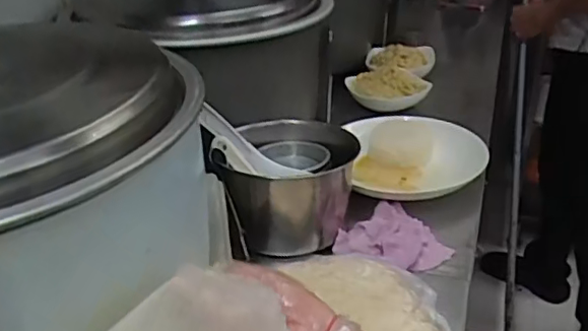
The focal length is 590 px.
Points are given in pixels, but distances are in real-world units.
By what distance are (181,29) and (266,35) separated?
0.393 ft

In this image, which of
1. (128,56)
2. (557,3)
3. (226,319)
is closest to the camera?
(226,319)

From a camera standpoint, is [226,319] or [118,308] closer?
[226,319]

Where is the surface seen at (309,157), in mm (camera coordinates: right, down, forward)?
(22, -11, 843)

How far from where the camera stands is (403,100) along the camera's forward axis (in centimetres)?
114.9

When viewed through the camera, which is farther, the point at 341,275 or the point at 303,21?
the point at 303,21

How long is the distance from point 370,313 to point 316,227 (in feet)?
0.606

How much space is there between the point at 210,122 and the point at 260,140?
93mm

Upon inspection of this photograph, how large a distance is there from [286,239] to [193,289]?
36.1 centimetres

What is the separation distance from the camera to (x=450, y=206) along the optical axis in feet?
2.729

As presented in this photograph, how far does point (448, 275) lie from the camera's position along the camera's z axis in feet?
2.385

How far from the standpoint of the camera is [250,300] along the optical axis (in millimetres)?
419

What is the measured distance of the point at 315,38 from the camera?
2.883ft

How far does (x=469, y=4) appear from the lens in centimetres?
181.4

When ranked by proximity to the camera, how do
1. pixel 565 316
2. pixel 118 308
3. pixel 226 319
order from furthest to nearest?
pixel 565 316 > pixel 118 308 > pixel 226 319

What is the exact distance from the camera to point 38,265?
42.1 cm

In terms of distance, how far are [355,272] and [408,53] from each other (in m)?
0.701

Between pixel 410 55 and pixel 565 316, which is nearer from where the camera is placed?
pixel 410 55

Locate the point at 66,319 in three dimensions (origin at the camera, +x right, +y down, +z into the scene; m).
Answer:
(-0.177, 0.120, 0.459)

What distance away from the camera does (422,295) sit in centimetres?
65.3

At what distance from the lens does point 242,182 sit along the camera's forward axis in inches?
28.45

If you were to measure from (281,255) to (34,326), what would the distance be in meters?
0.372

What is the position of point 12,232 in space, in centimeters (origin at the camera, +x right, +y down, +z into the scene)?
(-19.0, 4.5, 39.7)
